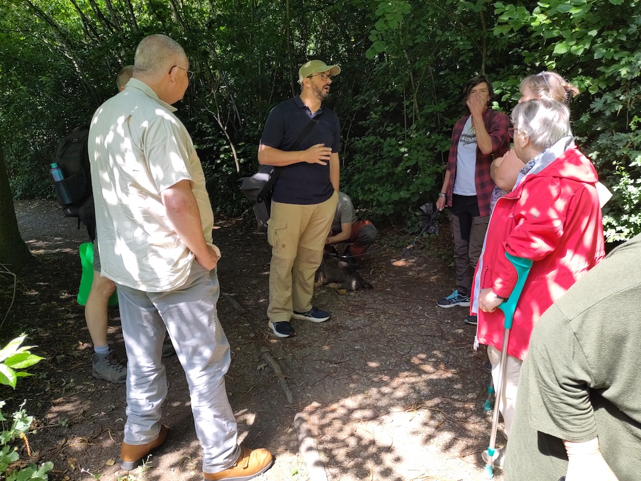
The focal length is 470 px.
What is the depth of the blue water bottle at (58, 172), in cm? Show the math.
Endpoints: (53, 162), (59, 181)
True span ≈ 14.2 cm
Span in pixels = sqrt((59 - 53)^2 + (181 - 162)^2) = 20 px
Distance from the camera = focal length * true span / span in pixels = 470 * 14.2 / 20 = 333.7 cm
